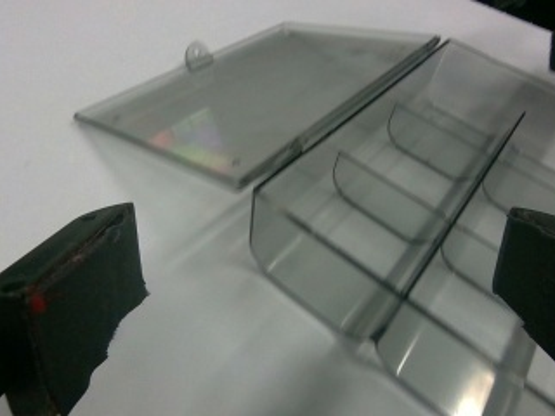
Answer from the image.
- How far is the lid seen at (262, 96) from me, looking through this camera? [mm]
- Looks like 245 millimetres.
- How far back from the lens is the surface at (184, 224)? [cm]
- About 17.4 centimetres.
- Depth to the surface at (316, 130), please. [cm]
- The depth is 16.1 centimetres.
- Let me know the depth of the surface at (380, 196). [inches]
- Looks like 7.8 inches.
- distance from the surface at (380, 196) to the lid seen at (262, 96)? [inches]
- Close to 4.1 inches.
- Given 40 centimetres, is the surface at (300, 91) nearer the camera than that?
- yes
